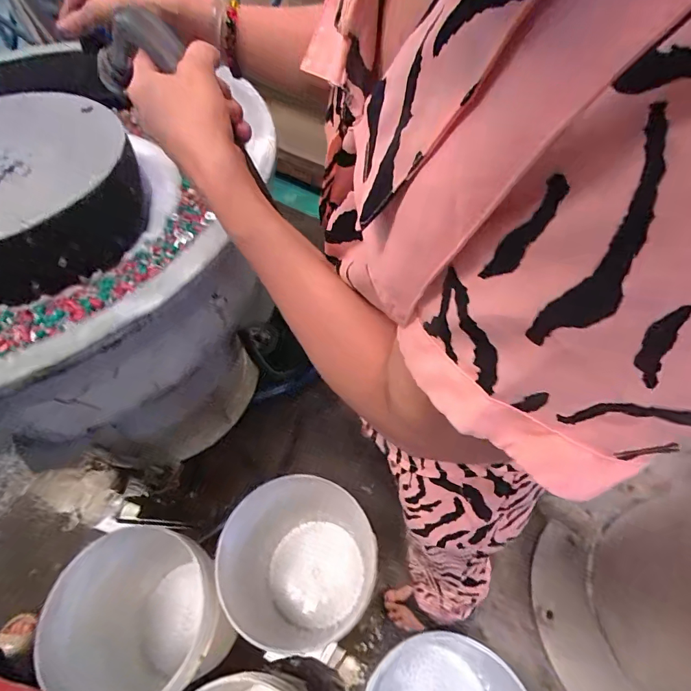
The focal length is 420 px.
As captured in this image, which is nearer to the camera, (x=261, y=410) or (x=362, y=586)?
(x=362, y=586)

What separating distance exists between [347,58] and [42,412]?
62.3 cm

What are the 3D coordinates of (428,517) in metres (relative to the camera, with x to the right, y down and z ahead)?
(0.093, 0.193, 0.474)

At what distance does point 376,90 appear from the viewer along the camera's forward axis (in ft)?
0.773

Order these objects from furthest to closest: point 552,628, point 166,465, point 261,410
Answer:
point 261,410 > point 166,465 > point 552,628

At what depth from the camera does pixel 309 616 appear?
41.91 inches

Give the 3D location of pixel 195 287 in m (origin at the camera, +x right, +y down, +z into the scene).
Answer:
(-0.219, -0.085, 0.617)

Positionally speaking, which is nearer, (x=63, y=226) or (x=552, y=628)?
(x=63, y=226)

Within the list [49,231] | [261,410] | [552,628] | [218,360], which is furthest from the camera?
[261,410]

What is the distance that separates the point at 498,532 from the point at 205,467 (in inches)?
38.64

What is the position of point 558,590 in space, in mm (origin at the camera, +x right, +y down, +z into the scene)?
(516, 595, 1027)

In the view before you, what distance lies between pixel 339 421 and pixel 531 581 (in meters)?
0.637

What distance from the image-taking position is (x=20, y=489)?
1.261 meters

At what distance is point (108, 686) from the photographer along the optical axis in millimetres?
916

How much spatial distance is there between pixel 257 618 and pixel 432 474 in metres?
0.852

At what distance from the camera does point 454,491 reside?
0.430m

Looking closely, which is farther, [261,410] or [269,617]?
[261,410]

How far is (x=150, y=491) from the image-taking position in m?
1.206

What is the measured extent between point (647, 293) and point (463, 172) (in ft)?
0.195

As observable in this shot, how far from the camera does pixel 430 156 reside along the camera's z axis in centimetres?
14.0

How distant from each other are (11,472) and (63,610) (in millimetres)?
629

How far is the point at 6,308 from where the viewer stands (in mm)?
733

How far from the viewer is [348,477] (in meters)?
1.199
